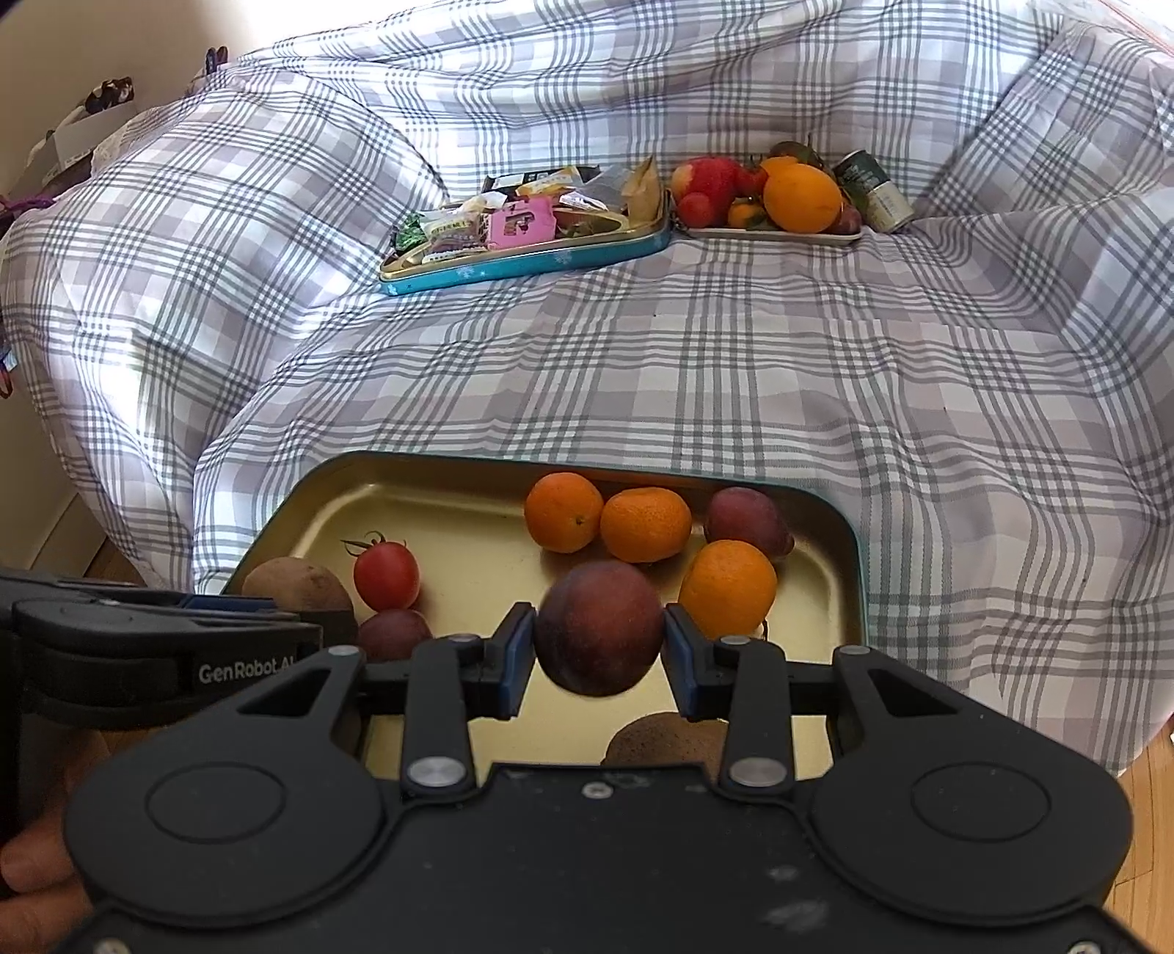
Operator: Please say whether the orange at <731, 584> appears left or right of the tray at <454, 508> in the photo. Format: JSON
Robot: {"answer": "right"}
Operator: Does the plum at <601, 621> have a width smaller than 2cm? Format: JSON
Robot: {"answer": false}
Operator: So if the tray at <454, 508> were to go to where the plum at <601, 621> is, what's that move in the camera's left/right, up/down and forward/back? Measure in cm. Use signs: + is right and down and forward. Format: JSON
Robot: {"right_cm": 8, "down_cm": 2, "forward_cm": -18}
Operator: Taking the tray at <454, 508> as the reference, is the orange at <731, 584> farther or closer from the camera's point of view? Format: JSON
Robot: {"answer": "closer"}
